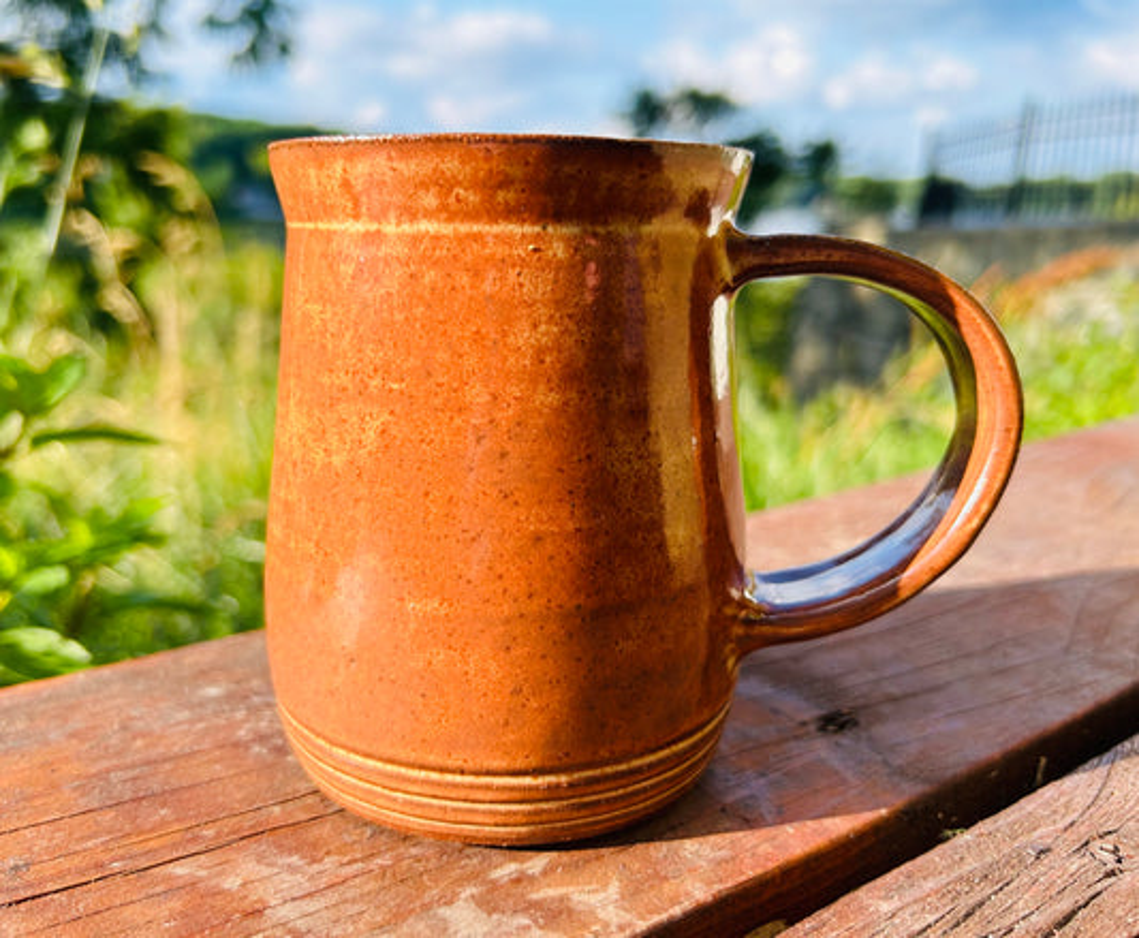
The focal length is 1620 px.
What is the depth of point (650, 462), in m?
0.279
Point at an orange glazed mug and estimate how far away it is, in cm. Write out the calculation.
Pixel: (548, 475)
Edges: (451, 834), (644, 142)
Size in the image = √((644 − 451)² + (834 − 142)²) = 718 px
Physical size ≈ 12.3 cm
Depth = focal length × physical size ÷ size in the image = 1620 × 12.3 ÷ 718 = 27.8 cm
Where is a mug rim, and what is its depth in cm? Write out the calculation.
Pixel: (503, 144)
Edges: (272, 144), (751, 152)
Size in the image = √((751 − 272)² + (152 − 144)²) = 479 px
Physical size ≈ 7.8 cm
Depth = focal length × physical size ÷ size in the image = 1620 × 7.8 ÷ 479 = 26.4 cm
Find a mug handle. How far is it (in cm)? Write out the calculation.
Pixel: (947, 483)
Edges: (866, 620), (917, 261)
Size in the image = √((917 − 866)² + (620 − 261)²) = 363 px
Physical size ≈ 6.8 cm
Depth = focal length × physical size ÷ size in the image = 1620 × 6.8 ÷ 363 = 30.3 cm
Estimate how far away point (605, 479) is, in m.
0.274
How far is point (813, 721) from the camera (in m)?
0.341
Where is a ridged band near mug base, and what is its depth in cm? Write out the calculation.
Pixel: (505, 791)
Edges: (308, 774), (689, 787)
Size in the image = √((689 − 308)² + (787 − 774)²) = 381 px
Physical size ≈ 6.7 cm
Depth = focal length × physical size ÷ size in the image = 1620 × 6.7 ÷ 381 = 28.5 cm
